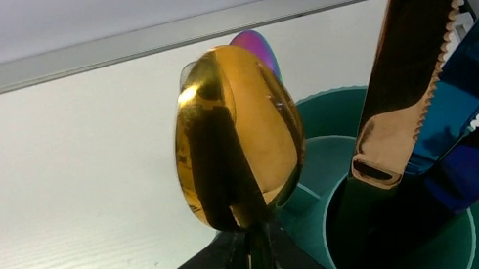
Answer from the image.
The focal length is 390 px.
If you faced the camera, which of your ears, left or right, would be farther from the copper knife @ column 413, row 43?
right
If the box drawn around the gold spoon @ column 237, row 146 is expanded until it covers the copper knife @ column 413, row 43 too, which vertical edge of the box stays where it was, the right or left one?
left
